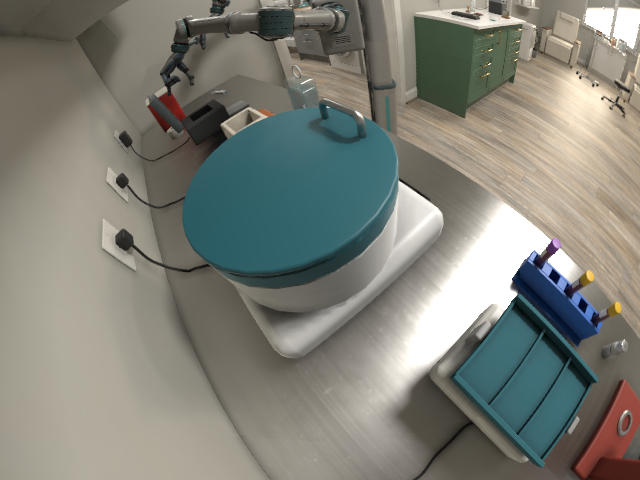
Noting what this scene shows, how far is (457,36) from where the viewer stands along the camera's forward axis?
1.355m

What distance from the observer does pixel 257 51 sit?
3.802ft

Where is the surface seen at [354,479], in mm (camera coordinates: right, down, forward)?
(47, 323, 235)

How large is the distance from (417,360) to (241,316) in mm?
285

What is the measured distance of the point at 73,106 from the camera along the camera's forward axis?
373 millimetres

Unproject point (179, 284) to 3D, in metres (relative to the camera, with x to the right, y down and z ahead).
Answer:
(-0.289, 0.091, 0.466)

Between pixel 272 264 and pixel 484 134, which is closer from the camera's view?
pixel 272 264

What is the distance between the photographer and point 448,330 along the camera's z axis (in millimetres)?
321

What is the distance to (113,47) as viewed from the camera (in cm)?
67.0

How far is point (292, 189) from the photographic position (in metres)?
0.249

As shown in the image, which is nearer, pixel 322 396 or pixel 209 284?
pixel 322 396

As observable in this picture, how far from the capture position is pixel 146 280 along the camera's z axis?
1.279 feet

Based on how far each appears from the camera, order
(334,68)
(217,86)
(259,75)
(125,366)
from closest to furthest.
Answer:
(125,366)
(217,86)
(259,75)
(334,68)

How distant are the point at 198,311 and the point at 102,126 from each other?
69.0 centimetres

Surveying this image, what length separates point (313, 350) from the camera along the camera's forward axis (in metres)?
0.351

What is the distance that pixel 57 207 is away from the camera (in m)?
0.223

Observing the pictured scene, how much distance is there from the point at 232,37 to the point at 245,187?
1338mm

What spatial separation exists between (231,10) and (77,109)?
101.2 centimetres

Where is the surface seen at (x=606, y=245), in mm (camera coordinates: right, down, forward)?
(2071, 40, 999)

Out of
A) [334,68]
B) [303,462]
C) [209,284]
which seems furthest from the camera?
[334,68]

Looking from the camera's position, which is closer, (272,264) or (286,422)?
(272,264)

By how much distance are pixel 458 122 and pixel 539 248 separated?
2.076 m

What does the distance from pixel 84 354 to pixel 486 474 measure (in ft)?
1.668
